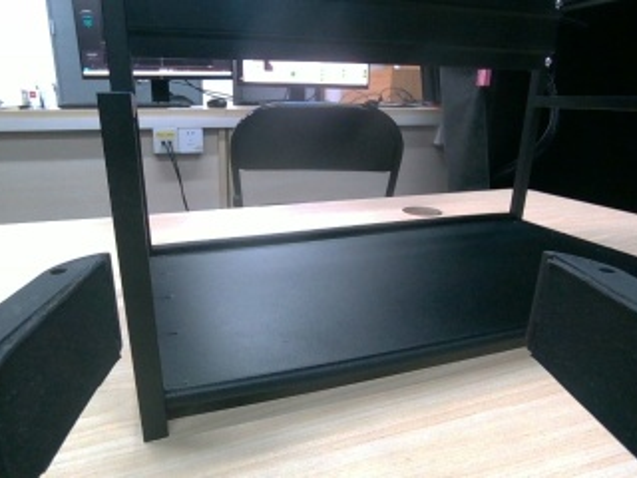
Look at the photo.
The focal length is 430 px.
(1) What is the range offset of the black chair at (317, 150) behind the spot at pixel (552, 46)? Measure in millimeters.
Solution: 691 mm
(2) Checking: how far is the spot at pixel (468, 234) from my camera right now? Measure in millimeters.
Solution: 404 mm
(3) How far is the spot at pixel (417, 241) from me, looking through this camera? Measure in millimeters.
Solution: 375 mm
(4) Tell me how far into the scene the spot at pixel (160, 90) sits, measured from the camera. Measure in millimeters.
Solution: 1840 mm
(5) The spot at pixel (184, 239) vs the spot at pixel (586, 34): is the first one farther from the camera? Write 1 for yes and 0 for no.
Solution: 0
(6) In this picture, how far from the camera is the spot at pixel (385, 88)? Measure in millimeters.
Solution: 2300 mm
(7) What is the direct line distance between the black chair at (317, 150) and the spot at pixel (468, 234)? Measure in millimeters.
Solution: 726 mm
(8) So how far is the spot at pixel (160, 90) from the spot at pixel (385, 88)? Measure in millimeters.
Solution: 1142 mm
